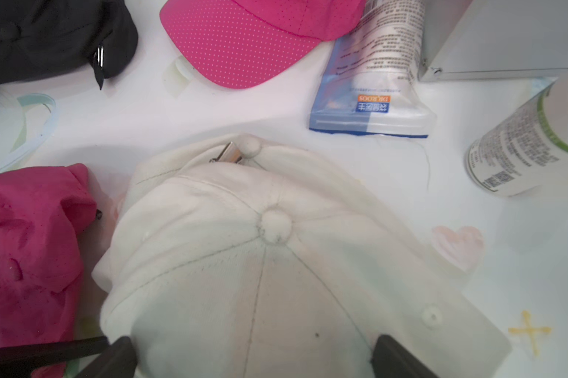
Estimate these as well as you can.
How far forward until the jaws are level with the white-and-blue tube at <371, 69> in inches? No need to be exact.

6

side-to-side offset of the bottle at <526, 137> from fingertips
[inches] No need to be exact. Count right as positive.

6

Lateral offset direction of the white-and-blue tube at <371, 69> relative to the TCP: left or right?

right

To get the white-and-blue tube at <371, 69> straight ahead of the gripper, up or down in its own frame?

up

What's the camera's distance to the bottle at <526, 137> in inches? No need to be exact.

6

